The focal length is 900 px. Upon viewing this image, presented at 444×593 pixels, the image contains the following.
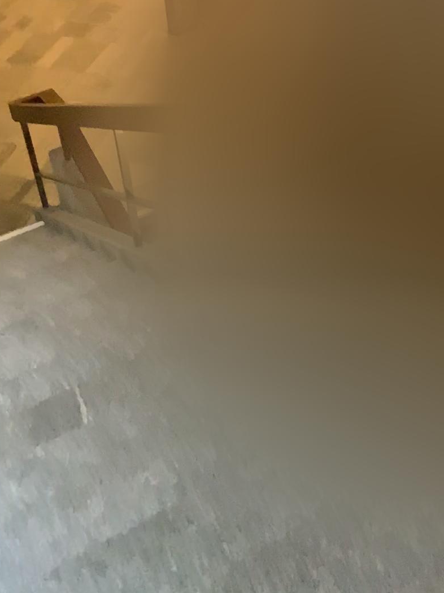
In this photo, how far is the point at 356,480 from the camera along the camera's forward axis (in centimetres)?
232

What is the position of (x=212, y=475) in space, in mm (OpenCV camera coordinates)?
(-25, 498, 2534)

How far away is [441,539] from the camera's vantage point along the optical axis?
2.01 meters

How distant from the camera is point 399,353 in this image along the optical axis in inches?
104

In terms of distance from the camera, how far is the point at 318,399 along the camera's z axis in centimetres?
278

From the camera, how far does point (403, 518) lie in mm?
2118

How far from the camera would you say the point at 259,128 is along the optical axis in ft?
8.50

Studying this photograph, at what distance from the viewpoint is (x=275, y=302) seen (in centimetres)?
349

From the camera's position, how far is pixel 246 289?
12.1ft

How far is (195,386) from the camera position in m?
3.10

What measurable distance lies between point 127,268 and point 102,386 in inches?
52.8

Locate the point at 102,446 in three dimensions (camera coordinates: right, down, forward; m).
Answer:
(-0.38, 0.47, 2.88)

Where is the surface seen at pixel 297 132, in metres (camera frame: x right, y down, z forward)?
(0.21, -0.45, 2.47)
